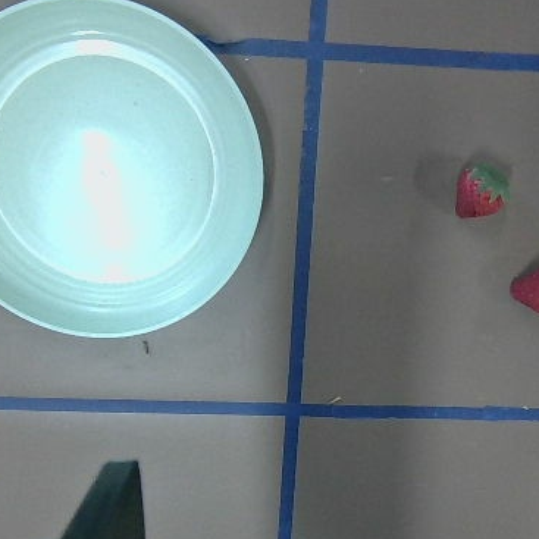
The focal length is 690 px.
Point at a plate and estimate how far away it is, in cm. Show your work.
Position in the image: (91, 163)
Edges: (16, 314), (165, 17)
Apparent size = √((165 − 16)² + (314 − 17)²) = 332 px
Actual size ≈ 19.5 cm
Distance from the camera = focal length × actual size ÷ apparent size = 690 × 19.5 ÷ 332 = 40.5 cm
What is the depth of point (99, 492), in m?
0.127
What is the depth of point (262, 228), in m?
0.436
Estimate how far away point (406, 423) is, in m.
0.487
